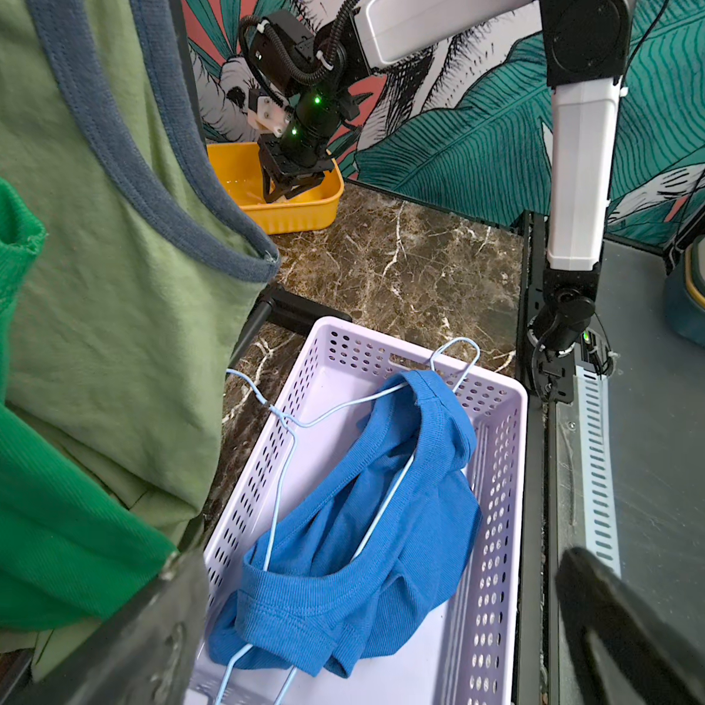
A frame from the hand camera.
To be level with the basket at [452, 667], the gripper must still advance 13.5 cm.
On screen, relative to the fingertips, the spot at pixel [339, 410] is higher.
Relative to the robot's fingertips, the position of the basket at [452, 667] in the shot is lower.
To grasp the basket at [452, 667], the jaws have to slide right.
